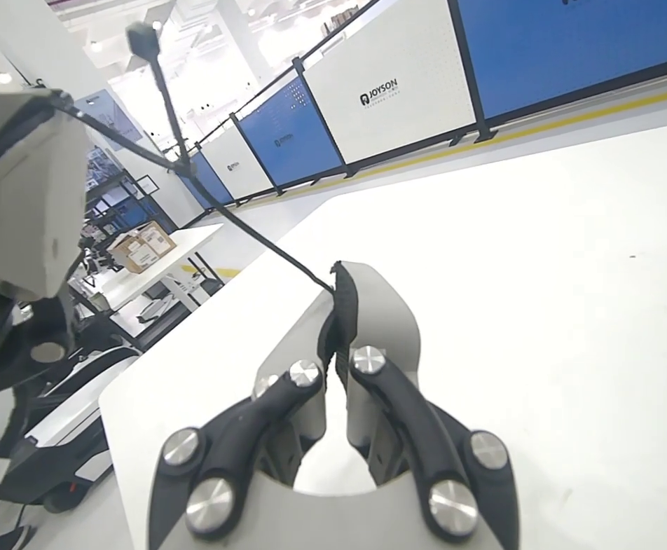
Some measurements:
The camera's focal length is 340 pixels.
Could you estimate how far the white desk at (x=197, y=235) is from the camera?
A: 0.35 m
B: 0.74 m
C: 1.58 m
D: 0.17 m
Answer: C
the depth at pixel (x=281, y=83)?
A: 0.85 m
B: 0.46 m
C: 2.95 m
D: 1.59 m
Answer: C
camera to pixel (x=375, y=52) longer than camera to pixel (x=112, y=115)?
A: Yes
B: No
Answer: B
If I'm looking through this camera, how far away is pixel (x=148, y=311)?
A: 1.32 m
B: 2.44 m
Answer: B
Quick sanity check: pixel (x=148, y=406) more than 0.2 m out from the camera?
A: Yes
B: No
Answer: A
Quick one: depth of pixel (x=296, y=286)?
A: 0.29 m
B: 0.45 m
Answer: B
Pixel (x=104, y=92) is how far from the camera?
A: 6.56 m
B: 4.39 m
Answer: B
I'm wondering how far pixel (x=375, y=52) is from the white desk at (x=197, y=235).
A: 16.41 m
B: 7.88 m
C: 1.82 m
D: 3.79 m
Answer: C
